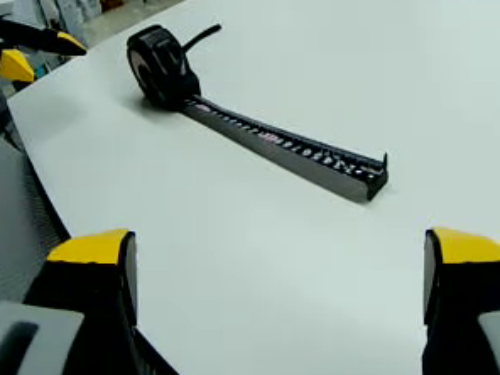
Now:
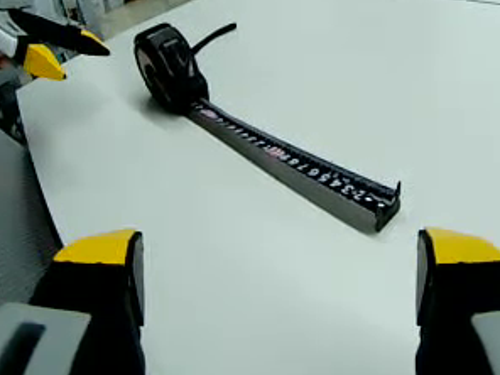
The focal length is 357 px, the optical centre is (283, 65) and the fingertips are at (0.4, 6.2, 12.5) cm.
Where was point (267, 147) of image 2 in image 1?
[261, 134]
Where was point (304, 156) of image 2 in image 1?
[297, 139]
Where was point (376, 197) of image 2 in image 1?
[366, 168]
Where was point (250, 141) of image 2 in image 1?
[244, 129]
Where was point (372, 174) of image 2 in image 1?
[361, 152]
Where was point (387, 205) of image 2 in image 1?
[376, 175]
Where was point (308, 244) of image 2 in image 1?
[305, 216]
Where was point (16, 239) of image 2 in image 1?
[22, 235]
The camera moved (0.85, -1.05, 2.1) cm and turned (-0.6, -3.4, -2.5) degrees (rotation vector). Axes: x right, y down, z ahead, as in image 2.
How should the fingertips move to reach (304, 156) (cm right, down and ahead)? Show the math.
Same point in image 1: (297, 139)
Lens distortion: small
Without the rotation = (297, 139) rotated by (0.6, 3.4, 2.5) degrees = (315, 136)
Disparity in y = 136 - 156 = -20 px
Pixels from centre = 136 - 65 = 71 px
Depth = (focal length * move down - pixels from centre * move ahead) / disparity = (357 * (-1.05) - 71 * 2.1) / (-20) = (-374.85 - 149.1) / (-20) = -523.95 / (-20) = 26.2 cm
Right of the camera = (x - centre x) * depth / focal length = (304 - 283) * 26.2 / 357 = 1.5 cm
Down from the camera = (y - centre y) * depth / focal length = (156 - 65) * 26.2 / 357 = 6.7 cm
Offset = (right, down, depth) - fingertips = (1.5, 6.7, 26.2) - (0.4, 6.2, 12.5) = (1.1, 0.5, 13.7) cm
Between the fingers? no
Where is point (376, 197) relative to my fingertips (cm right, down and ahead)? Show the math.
Same point in image 1: (366, 168)
Lens distortion: too large to triangulate
Depth ≈ 19.9 cm
Right of the camera ≈ 5.6 cm
Down from the camera ≈ 7.9 cm
Offset = (right, down, depth) - fingertips = (5.6, 7.9, 19.9) - (0.4, 6.2, 12.5) = (5.2, 1.7, 7.4) cm
Between the fingers? no
